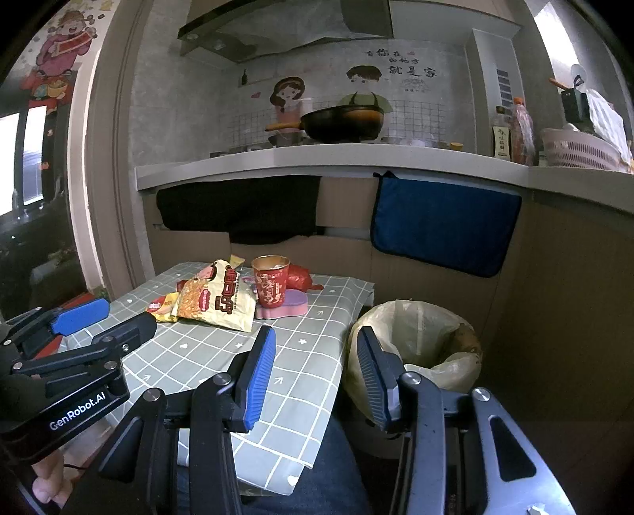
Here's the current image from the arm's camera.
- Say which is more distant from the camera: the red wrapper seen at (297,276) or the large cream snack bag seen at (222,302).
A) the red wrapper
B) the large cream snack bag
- A
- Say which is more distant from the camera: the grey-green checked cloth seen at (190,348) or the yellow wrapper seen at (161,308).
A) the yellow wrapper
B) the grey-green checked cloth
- A
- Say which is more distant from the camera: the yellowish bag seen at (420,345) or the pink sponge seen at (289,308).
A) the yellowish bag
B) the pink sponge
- B
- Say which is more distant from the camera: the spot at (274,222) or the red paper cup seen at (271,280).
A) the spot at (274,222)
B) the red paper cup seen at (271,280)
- A
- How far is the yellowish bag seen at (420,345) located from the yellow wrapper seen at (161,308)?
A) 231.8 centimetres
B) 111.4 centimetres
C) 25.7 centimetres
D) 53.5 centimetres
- D
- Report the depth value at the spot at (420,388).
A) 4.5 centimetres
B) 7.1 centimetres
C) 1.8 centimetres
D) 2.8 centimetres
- B
